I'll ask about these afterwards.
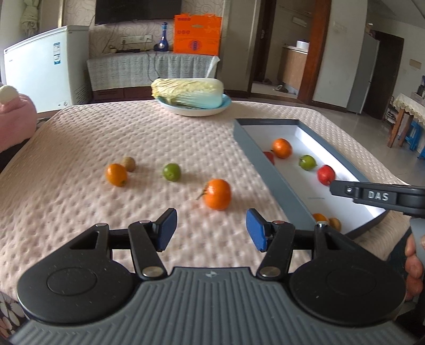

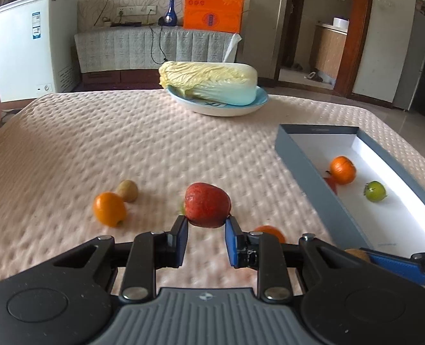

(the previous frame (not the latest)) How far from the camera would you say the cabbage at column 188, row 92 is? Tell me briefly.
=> 48.2 cm from the camera.
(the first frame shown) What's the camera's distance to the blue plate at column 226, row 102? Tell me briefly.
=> About 52.1 cm.
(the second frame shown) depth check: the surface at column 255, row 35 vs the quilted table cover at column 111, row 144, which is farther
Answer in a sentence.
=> I think the surface at column 255, row 35.
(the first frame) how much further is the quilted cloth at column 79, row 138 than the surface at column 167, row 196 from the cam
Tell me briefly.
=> Looks like 9.3 cm.
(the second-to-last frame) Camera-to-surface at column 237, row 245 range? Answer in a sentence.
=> Its depth is about 21.1 cm.
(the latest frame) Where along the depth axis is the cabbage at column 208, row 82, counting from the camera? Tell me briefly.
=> 42.3 cm.
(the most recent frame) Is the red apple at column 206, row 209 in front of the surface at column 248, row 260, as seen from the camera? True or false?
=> false
